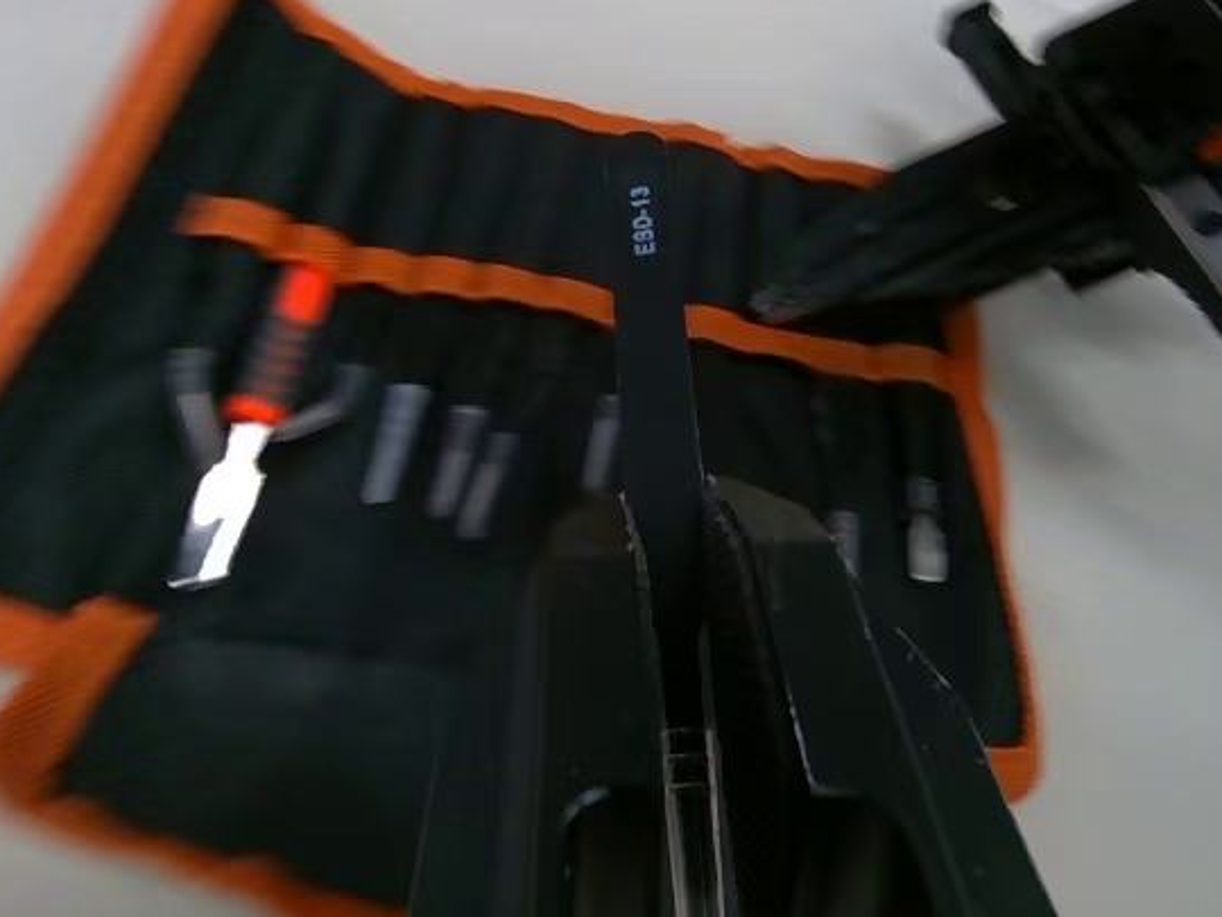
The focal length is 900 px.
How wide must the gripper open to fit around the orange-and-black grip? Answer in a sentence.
A gripper closing on the orange-and-black grip needs an opening of about 0.011 metres.
